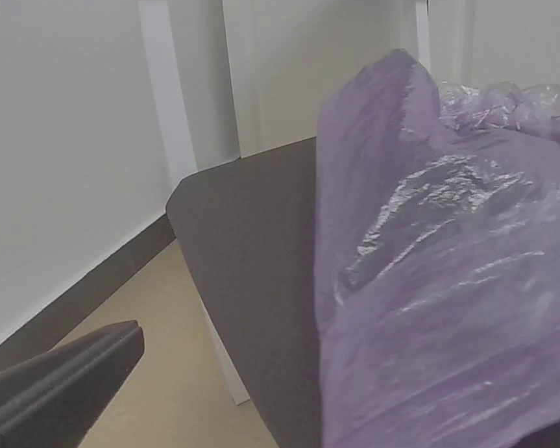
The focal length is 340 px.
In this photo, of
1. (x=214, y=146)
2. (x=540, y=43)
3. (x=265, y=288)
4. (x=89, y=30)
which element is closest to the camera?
(x=265, y=288)

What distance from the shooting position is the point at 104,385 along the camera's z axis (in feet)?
0.269

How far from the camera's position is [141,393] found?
566mm

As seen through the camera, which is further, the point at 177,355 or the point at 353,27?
the point at 177,355

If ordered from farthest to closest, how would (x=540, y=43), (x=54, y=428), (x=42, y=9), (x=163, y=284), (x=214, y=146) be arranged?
(x=214, y=146), (x=163, y=284), (x=42, y=9), (x=540, y=43), (x=54, y=428)

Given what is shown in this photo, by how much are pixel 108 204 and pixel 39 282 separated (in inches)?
8.77

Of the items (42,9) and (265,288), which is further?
(42,9)

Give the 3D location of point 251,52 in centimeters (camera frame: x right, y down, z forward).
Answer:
(-6.0, -34.1, 61.5)

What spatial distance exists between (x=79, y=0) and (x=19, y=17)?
0.132 meters

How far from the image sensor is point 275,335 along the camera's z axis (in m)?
0.149

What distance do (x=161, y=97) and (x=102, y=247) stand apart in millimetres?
576

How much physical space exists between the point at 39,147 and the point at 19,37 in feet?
0.652

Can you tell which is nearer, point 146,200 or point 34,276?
point 34,276

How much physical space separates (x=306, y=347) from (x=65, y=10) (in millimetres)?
688

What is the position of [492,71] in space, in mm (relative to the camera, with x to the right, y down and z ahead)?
(343, -234, 443)

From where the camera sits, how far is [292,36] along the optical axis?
559 millimetres

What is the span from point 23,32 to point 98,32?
0.159m

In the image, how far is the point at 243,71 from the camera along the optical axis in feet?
2.124

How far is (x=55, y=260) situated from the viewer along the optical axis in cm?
61.7

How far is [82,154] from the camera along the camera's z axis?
24.31 inches

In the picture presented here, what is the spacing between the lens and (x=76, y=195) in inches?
24.82

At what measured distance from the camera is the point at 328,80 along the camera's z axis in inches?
22.78

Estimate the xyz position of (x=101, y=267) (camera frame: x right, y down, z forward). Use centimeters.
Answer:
(-40.7, 10.9, 72.8)
